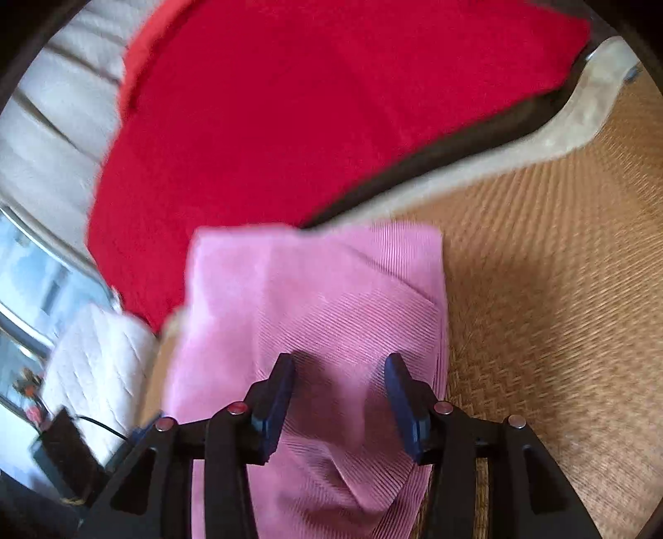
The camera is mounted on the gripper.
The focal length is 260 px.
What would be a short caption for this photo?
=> Gripper over a pink cloth
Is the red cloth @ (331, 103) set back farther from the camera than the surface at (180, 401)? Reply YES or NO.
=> YES.
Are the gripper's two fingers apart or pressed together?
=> Apart
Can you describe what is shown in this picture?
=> A black two-fingered gripper reaches toward a pink ribbed cloth on a tan woven surface, with a red cloth lying behind it.
